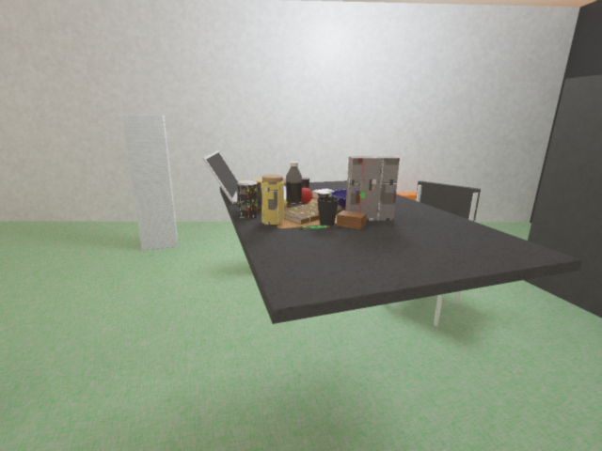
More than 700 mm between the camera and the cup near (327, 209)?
yes

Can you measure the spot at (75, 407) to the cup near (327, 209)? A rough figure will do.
1493 mm

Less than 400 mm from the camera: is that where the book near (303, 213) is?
no

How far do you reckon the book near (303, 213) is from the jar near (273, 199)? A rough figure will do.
148 mm

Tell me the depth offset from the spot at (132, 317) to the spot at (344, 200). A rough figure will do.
-992 mm

